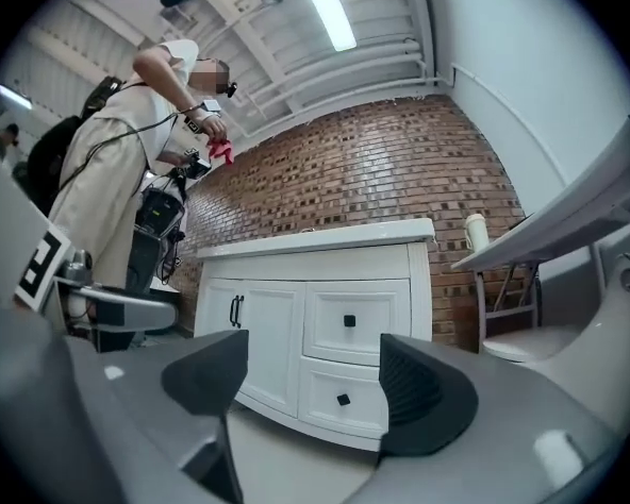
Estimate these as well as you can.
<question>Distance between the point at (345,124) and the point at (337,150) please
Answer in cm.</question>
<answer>34.7cm.</answer>
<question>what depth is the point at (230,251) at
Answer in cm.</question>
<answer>62.6cm.</answer>
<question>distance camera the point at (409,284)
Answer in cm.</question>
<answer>35.3cm.</answer>
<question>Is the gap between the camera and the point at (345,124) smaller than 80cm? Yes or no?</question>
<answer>No.</answer>
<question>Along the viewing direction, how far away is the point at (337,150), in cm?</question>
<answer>118.7cm.</answer>
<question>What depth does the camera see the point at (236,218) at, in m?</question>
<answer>1.561m.</answer>
